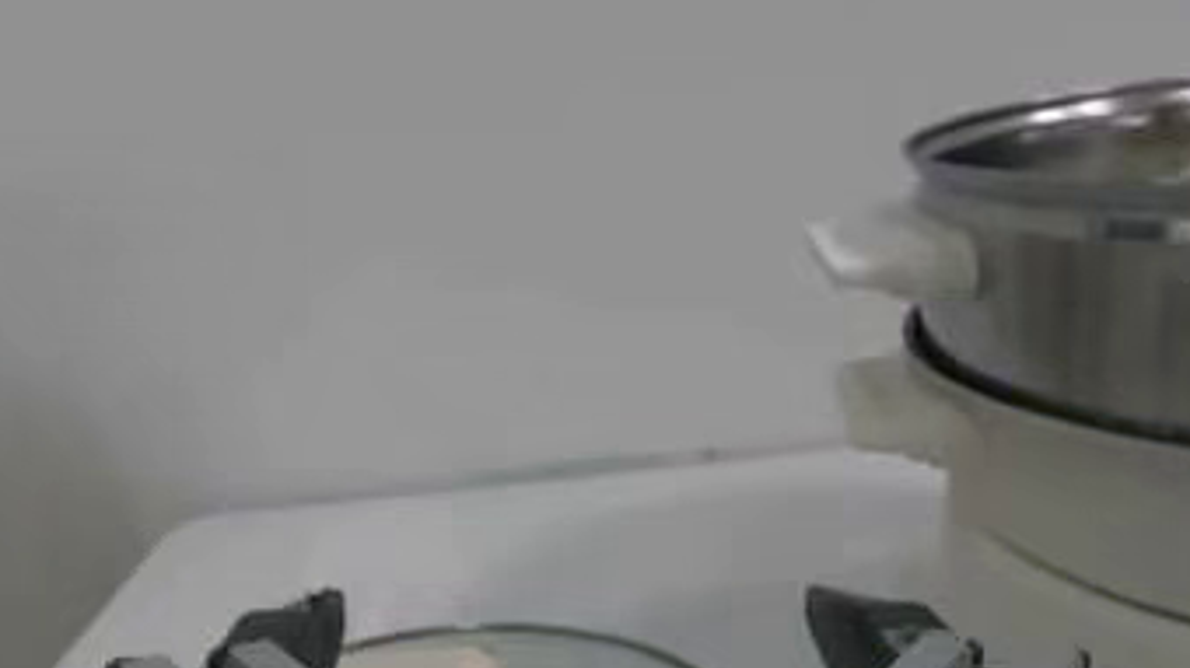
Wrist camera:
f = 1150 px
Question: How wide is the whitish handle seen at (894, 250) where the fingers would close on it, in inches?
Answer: Close to 2 inches.

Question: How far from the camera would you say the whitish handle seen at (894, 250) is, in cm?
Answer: About 38 centimeters from the camera.

